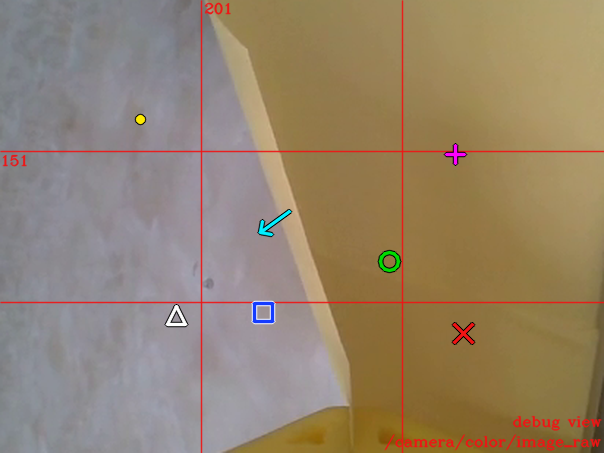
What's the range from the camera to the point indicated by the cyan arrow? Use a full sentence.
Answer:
The picture puts the point indicated by the cyan arrow at a depth of 6.3 inches.
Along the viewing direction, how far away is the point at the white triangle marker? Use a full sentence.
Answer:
The camera depth at the point at the white triangle marker is 7.5 inches.
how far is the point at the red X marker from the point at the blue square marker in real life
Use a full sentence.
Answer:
The point at the blue square marker and the point at the red X marker are 2.9 inches apart.
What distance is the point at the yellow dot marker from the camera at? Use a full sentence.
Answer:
The range from the camera to the point at the yellow dot marker is 9.1 inches.
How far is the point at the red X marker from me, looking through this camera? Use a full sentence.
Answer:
The depth of the point at the red X marker is 3.6 inches.
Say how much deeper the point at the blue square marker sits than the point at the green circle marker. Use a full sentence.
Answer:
Subtracting the depth of the point at the green circle marker from that of the point at the blue square marker gives 2.3 inches.
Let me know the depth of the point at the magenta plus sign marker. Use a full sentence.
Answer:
The distance between the lens and the point at the magenta plus sign marker is 3.7 inches.
